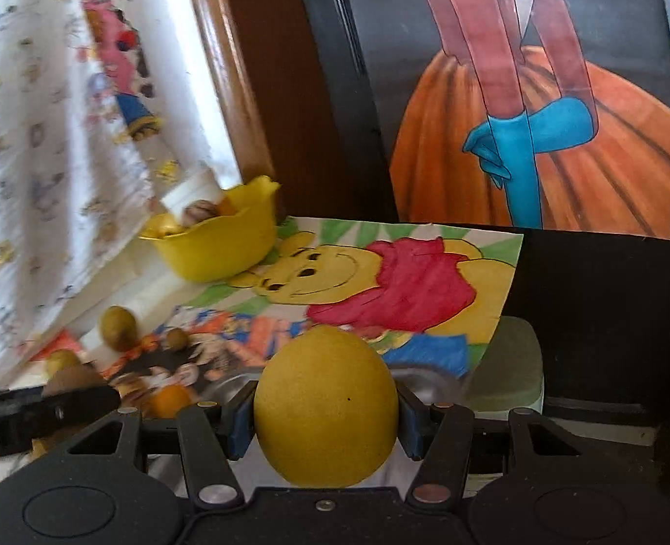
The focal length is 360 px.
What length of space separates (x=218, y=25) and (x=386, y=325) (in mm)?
525

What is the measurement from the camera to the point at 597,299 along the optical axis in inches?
24.09

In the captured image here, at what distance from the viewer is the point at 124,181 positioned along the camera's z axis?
471mm

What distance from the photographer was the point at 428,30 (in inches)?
20.84

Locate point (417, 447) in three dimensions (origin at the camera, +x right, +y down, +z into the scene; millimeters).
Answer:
(24, 49, 93)

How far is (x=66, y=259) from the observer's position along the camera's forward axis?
0.409m

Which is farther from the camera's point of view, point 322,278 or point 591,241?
point 591,241

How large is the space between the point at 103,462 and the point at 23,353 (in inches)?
19.04

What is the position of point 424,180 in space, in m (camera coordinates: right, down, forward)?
(0.177, -0.182, 0.691)

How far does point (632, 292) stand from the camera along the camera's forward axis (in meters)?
0.560

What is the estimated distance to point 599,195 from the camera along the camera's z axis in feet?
1.715

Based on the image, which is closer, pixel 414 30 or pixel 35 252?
pixel 35 252

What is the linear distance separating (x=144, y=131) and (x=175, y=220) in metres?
0.171

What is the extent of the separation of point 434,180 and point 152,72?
56.0cm

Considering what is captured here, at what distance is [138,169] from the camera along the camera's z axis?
0.487 m

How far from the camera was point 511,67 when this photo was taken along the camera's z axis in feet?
1.633

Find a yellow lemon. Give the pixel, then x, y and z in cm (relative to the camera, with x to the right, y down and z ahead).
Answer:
(324, 409), at (-0.3, 3.8, 9.7)
